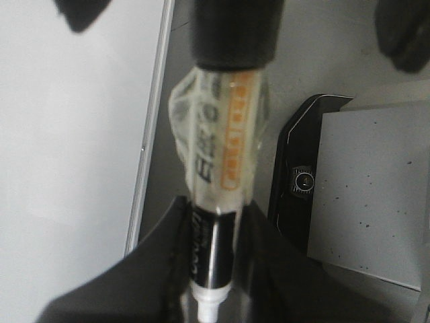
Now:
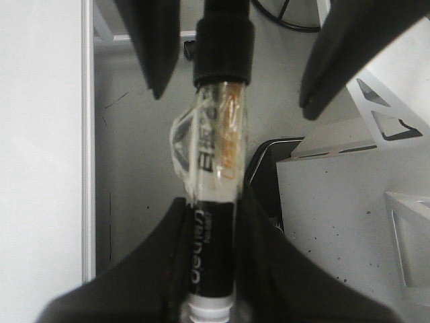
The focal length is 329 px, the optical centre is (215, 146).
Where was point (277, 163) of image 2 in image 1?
[324, 114]
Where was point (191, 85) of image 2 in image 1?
hidden
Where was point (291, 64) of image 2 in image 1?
[360, 22]
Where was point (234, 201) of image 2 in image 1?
moved
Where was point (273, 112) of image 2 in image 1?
[330, 68]
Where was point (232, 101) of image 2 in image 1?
moved
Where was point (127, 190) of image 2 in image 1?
hidden
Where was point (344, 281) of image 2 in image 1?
[366, 226]
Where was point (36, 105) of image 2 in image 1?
out of view
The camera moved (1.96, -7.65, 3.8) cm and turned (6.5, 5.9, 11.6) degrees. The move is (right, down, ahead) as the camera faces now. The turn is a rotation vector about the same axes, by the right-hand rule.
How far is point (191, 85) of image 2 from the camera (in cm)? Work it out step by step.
Same point in image 1: hidden, so can't triangulate
Estimated depth ≈ 112.7 cm
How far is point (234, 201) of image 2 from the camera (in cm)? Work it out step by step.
Same point in image 1: it moved, so can't triangulate
Estimated depth ≈ 10.9 cm
